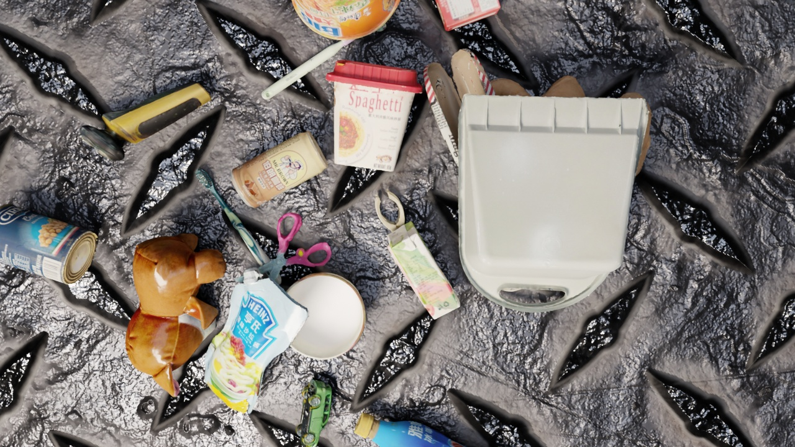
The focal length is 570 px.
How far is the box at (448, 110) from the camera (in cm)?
73.7
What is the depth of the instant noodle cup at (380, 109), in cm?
72.1
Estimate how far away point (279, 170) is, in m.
0.716
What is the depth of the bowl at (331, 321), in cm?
76.2
